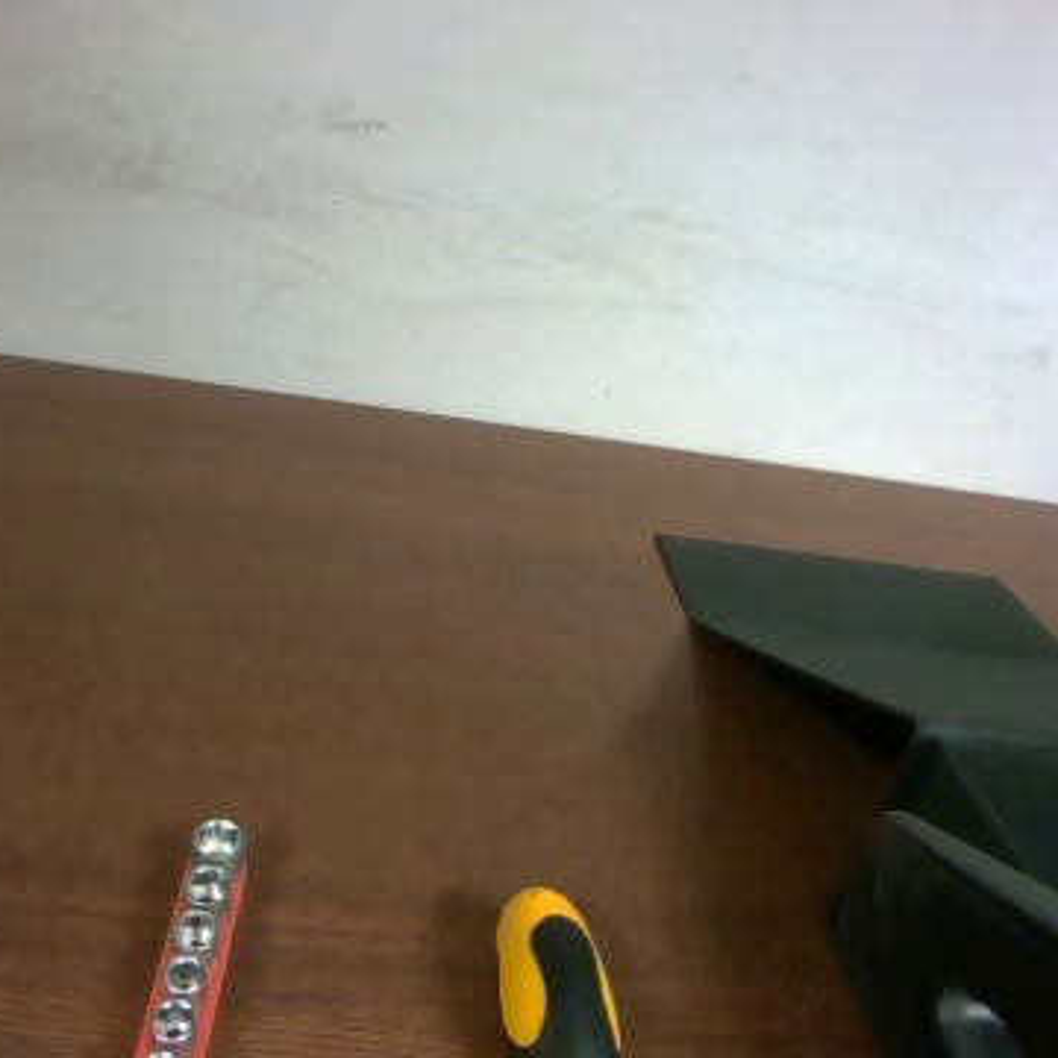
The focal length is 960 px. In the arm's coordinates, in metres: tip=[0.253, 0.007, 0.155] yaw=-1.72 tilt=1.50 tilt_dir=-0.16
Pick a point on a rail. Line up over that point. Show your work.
Rail: at (192, 941)
Spot straight below the gripper: below the image
Gap right in the image ≈ -0.034 m
Gap up in the image ≈ 0.095 m
Image right, in the arm's axes = (cos(yaw), sin(yaw)) = (cos(-1.72), sin(-1.72)) = (-0.149, -0.989)
Image up, in the arm's axes = (-sin(yaw), cos(yaw)) = (0.989, -0.149)
Move = gap right × image right + gap up × image up = -0.034 × (-0.149, -0.989) + 0.095 × (0.989, -0.149) = (0.099, 0.019) m
Goal = tip + move = (0.253, 0.007) + (0.099, 0.019) = (0.352, 0.026) m
Length of the move = √(0.099² + 0.019²) = 0.101 m
Lined up before moving (within 0.02 m)? 0.101 ≥ 0.02, so no
